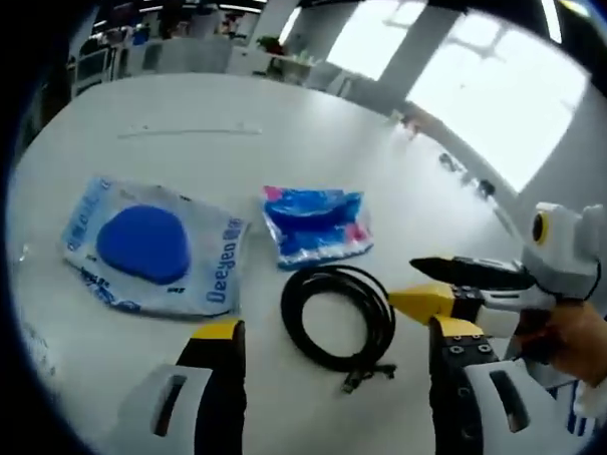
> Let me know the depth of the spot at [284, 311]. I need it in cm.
17.2 cm.
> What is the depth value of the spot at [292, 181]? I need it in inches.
12.1 in.
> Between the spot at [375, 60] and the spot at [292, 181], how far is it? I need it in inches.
131.6 in.
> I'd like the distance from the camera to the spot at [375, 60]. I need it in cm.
233.3 cm.
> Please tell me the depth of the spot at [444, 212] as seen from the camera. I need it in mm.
444 mm.
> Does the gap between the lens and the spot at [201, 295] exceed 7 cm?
Yes.
